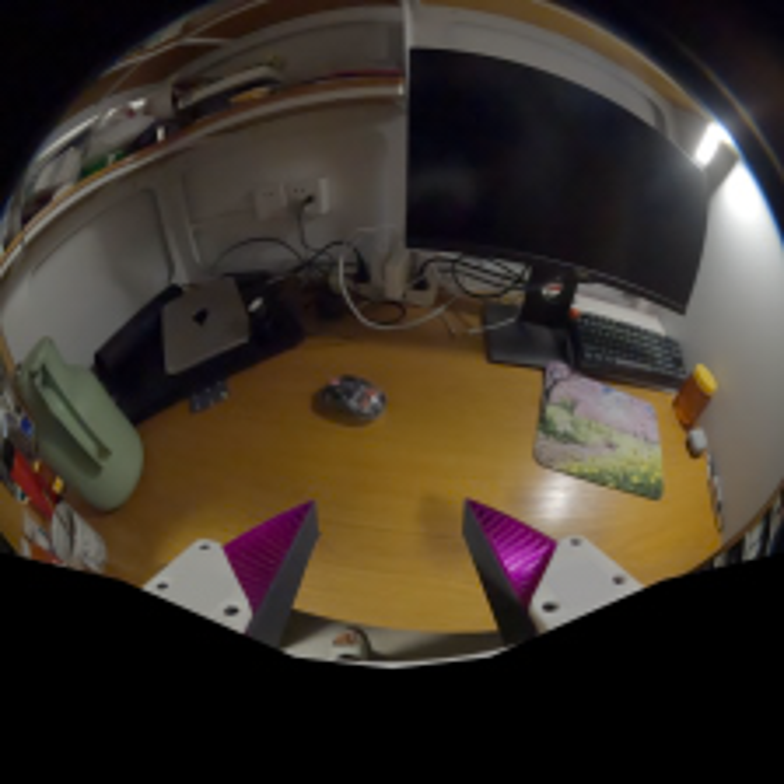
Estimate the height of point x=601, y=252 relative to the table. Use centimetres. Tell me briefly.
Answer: It's 23.2 centimetres up.
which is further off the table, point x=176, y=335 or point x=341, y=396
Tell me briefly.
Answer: Point x=176, y=335 is higher.
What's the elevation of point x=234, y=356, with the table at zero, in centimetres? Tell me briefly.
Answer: Its height is 2.9 centimetres.
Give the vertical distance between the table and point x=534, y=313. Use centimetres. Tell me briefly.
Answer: Its height is 4.0 centimetres.
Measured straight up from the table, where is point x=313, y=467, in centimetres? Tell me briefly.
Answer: It's 0.0 centimetres up.
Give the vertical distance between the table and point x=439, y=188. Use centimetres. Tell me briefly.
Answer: Its height is 27.4 centimetres.
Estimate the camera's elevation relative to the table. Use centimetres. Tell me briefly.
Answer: It's 34.7 centimetres up.
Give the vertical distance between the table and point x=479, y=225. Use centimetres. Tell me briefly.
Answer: Its height is 22.8 centimetres.
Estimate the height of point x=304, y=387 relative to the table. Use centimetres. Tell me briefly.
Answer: Its height is 0.0 centimetres.
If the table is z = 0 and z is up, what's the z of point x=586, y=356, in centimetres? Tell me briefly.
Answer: Its height is 5.1 centimetres.
